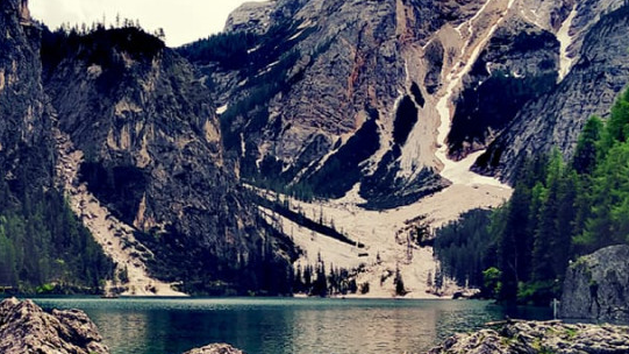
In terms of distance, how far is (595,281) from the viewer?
68508 millimetres

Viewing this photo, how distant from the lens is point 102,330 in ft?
228

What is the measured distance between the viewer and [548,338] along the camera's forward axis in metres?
25.0

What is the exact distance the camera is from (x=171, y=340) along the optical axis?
184 feet

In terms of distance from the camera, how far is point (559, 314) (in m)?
77.0
